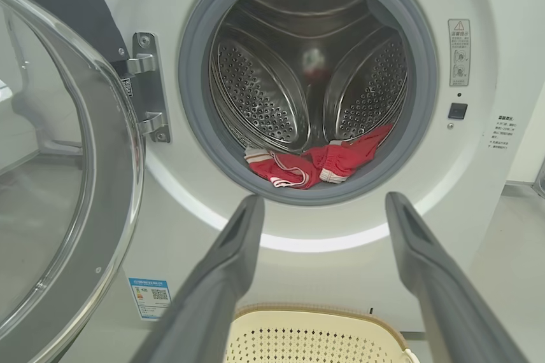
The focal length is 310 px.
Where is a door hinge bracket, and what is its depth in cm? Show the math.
Position in the image: (139, 68)
Edges: (132, 42), (146, 134)
Apparent span = √((146 − 132)² + (134 − 42)²) = 93 px
Physical span ≈ 11.4 cm
Depth = focal length × physical span ÷ apparent span = 310 × 11.4 ÷ 93 = 38.0 cm
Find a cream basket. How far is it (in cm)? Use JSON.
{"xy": [295, 343], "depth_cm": 52.5}
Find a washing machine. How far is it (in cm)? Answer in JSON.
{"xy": [162, 47], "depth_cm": 38.4}
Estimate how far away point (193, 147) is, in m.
0.45
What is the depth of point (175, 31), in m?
0.38
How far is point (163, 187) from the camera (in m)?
0.45
